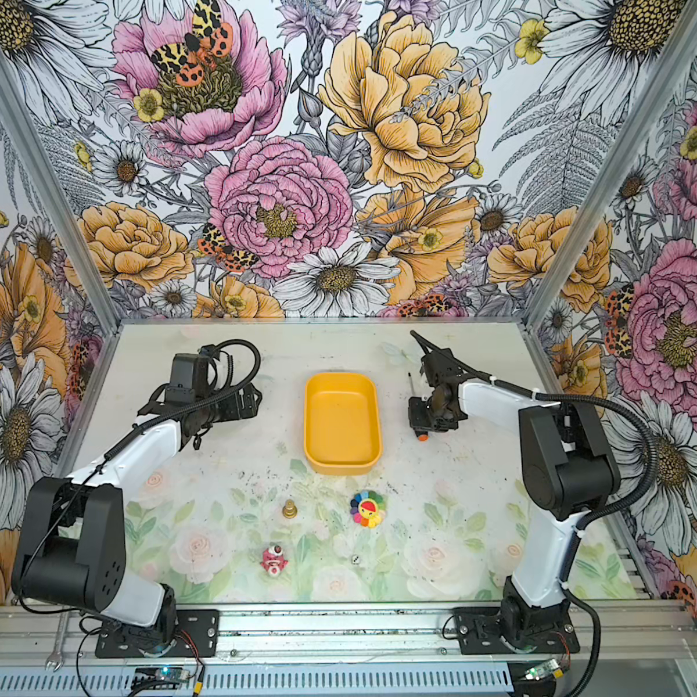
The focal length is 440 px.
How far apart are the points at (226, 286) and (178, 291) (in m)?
0.135
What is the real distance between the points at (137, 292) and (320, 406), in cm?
59.5
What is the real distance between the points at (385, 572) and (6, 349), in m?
0.831
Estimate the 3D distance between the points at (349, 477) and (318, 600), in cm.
24.6
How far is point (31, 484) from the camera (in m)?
0.913
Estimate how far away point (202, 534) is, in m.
0.864
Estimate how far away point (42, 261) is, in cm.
95.6
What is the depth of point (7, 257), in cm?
84.2
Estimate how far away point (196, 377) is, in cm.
72.7
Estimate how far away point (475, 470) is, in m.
0.968
